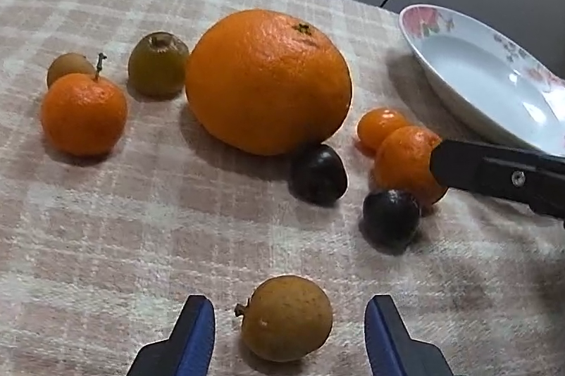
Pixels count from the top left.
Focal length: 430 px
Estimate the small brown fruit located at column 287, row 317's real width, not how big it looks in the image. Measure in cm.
3.0 centimetres
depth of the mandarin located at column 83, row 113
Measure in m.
0.153 metres
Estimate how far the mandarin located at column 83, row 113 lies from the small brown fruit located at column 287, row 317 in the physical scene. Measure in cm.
10.9 centimetres
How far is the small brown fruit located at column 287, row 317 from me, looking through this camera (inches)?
4.8 inches
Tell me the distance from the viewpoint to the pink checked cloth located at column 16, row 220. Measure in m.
0.139 metres
